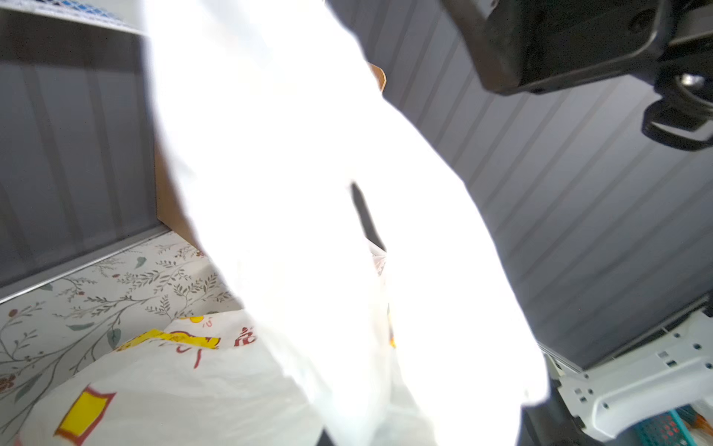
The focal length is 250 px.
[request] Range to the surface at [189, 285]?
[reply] about 17.6 in
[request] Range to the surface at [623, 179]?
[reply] about 18.9 in
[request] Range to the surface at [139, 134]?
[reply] about 16.6 in
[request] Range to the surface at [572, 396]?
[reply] about 13.4 in
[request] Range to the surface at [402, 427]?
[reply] about 4.0 in
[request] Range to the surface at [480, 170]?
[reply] about 22.6 in
